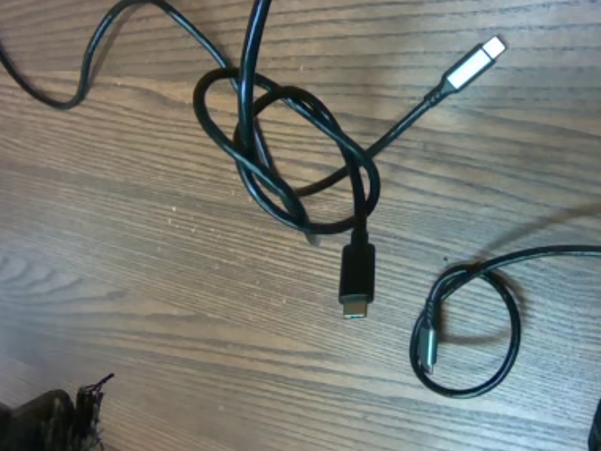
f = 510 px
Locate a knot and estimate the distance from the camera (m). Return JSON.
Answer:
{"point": [293, 157], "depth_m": 0.29}
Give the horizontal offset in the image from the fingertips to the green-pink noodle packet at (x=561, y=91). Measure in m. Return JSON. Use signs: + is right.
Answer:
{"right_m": null}
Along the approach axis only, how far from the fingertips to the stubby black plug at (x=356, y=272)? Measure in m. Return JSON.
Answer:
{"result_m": 0.08}
